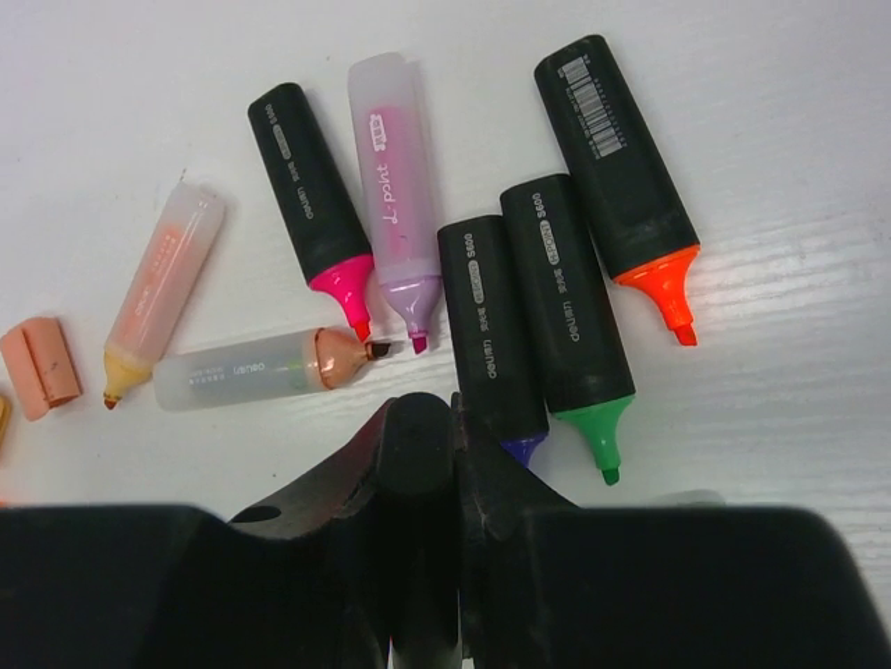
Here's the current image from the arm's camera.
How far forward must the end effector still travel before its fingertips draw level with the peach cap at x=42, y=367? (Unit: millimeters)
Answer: ~63 millimetres
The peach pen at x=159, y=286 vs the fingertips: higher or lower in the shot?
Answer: higher
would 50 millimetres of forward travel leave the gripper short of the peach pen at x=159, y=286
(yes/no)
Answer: yes
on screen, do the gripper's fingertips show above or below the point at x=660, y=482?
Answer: above
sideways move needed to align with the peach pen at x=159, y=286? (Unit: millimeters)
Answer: left: 110 millimetres
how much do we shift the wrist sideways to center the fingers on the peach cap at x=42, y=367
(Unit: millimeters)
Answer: left: 172 millimetres
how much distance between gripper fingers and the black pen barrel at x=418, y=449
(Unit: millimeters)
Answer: ~48 millimetres
